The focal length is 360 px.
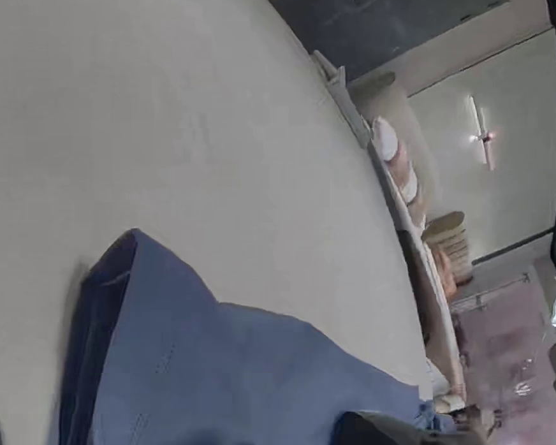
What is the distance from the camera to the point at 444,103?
334.3 centimetres

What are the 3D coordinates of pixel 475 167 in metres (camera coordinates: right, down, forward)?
(2.417, -0.664, 4.044)

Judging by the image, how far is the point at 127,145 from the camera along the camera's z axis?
17.3cm

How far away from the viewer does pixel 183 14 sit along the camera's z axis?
1.071 feet

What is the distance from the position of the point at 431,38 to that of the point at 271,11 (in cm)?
249.9

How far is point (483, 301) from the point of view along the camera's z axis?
6.753m

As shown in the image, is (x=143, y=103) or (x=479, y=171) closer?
(x=143, y=103)

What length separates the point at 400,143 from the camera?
3.162 meters

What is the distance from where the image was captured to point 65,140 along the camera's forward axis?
5.37 inches

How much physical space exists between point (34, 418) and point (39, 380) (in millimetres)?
13

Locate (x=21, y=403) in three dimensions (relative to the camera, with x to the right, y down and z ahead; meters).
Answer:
(-0.074, 0.055, 0.080)

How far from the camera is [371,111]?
311.0 centimetres

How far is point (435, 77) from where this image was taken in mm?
3144

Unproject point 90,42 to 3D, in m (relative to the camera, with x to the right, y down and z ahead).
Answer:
(-0.103, -0.110, 0.177)

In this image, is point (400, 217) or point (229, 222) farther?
point (400, 217)

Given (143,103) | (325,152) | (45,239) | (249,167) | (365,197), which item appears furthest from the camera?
(365,197)

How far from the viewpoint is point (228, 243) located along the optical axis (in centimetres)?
22.2

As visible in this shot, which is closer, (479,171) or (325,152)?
(325,152)

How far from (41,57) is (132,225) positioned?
9.8 centimetres

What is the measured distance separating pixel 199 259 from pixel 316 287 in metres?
0.168

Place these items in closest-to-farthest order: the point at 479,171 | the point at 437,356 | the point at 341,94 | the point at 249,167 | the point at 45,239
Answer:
the point at 45,239 → the point at 249,167 → the point at 341,94 → the point at 437,356 → the point at 479,171

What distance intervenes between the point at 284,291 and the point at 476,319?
26.643 feet

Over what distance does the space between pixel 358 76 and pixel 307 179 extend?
3.044 m
